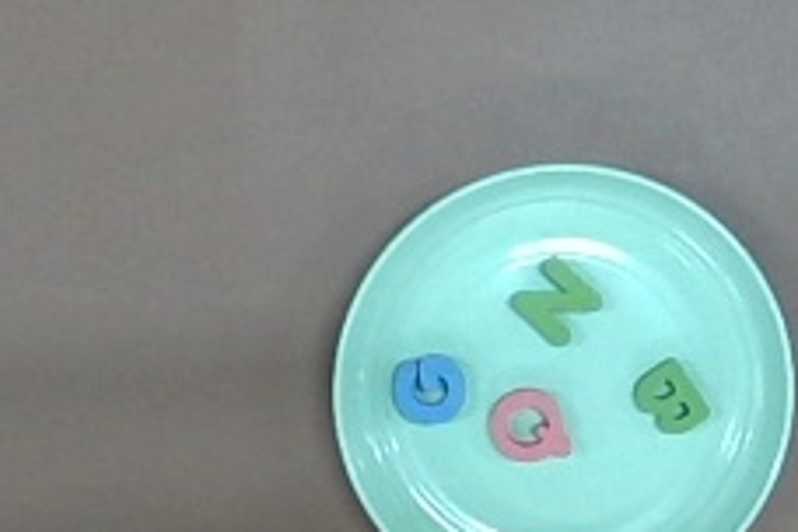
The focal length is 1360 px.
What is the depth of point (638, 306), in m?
0.601
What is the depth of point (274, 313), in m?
0.607
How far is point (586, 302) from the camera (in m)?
0.601
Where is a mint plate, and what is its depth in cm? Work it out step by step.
Location: (481, 530)
Endpoints: (334, 392), (792, 392)
Span in pixels = 792 - 334 = 458 px
True span ≈ 20.1 cm
Depth = focal length · true span / span in pixels = 1360 · 20.1 / 458 = 59.7 cm
